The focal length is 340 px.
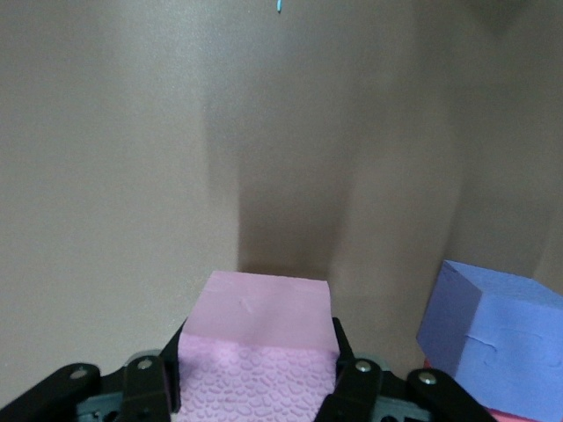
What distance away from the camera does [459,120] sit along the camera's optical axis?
209mm

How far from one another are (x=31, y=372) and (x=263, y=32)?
0.27 meters

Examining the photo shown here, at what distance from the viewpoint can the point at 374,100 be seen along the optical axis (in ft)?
0.67

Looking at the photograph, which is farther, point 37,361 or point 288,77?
point 37,361

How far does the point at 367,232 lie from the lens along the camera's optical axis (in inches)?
8.70

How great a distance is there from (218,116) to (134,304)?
135mm

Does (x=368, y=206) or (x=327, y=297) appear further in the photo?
(x=368, y=206)

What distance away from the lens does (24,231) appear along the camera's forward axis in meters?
0.21

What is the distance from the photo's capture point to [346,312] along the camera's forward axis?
23.1cm

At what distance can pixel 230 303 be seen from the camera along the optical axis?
145 mm

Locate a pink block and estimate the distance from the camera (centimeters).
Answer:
(259, 338), 12.3 centimeters

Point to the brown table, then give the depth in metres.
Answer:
[114, 158], 0.207 metres

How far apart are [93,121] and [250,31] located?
0.11 meters

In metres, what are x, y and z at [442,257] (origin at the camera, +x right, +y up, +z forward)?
(0.105, -0.028, 0.226)

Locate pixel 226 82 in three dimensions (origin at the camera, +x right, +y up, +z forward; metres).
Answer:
(-0.034, 0.078, 0.200)

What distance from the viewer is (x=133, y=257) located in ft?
0.72

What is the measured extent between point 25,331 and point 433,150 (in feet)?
0.95

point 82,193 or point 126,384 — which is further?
point 82,193

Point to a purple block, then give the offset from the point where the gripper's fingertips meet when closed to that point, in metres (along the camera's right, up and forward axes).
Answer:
(493, 338), offset (0.118, -0.002, 0.010)

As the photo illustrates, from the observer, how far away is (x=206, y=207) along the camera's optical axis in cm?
21.4
